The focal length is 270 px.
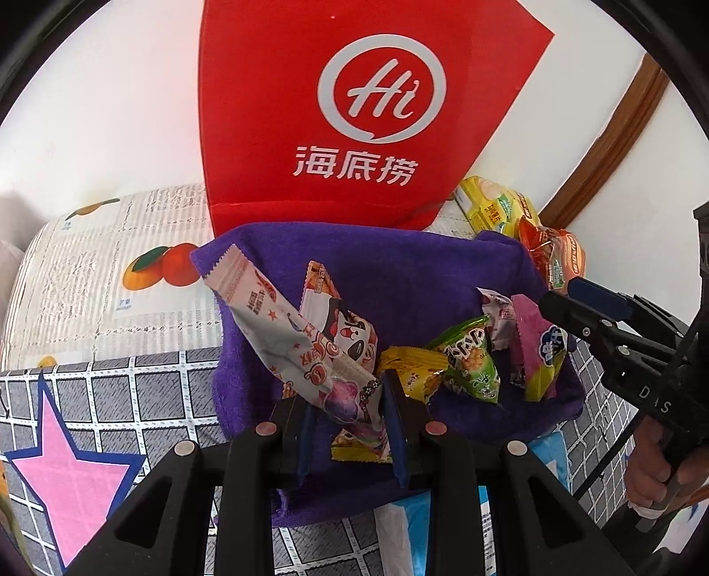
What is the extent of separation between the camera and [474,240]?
270 millimetres

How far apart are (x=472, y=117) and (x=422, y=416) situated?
7.98 inches

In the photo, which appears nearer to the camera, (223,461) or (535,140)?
(223,461)

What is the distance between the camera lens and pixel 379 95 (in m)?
0.129

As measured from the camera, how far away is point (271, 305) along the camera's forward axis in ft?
0.269

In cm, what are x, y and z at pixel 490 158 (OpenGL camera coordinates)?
(22.5, 23.8, -34.6)

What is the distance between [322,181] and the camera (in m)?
0.190

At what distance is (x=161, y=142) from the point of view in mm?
192

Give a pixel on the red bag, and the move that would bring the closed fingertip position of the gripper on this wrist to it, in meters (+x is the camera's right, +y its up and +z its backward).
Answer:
(372, 110), offset (0.015, 0.160, -0.009)

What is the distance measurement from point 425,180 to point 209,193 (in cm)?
17.3

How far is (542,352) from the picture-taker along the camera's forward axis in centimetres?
19.0

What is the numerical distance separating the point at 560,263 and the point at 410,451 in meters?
0.372

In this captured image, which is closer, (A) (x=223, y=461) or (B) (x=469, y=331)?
(A) (x=223, y=461)

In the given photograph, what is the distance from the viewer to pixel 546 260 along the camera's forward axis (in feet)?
0.931

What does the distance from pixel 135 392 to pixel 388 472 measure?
185 mm

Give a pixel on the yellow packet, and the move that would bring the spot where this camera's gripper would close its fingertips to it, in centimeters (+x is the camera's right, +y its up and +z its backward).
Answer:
[411, 377], offset (3.5, -0.4, -1.6)

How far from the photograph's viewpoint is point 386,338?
21.5 cm

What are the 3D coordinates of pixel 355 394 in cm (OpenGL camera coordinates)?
(0.2, -3.2, -9.6)

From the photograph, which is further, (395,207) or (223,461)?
(395,207)
